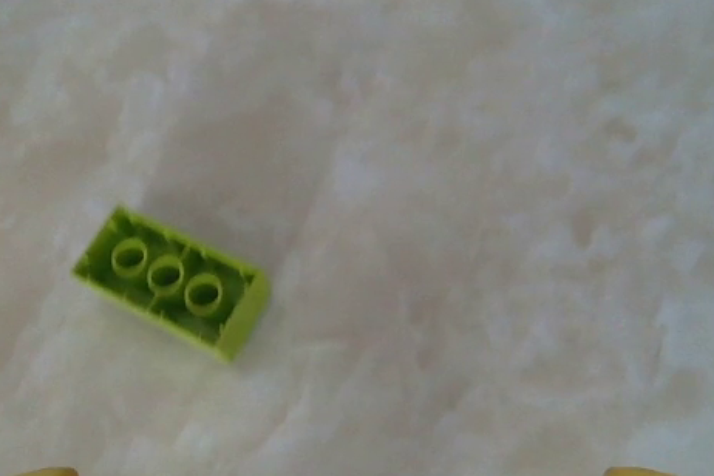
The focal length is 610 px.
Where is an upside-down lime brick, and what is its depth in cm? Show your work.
Location: (172, 280)
Opposite edges: (94, 240), (256, 321)
Size in the image = √((256 − 94)² + (321 − 240)²) = 181 px
Physical size ≈ 6.7 cm
Distance = focal length × physical size ÷ size in the image = 610 × 6.7 ÷ 181 = 22.6 cm
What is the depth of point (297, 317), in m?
0.227
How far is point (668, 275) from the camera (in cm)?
22.0
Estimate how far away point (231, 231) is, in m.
0.243
